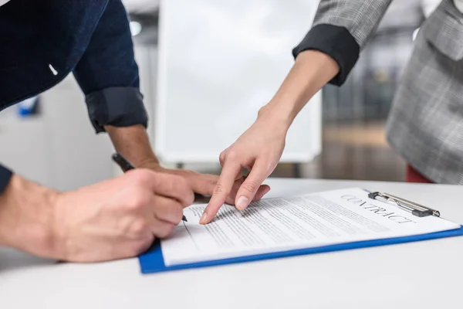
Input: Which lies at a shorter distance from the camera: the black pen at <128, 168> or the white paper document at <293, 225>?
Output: Closer: the white paper document
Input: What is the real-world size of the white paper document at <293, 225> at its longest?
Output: About 0.297 meters.
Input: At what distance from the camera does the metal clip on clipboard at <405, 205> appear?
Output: Its depth is about 0.734 meters.
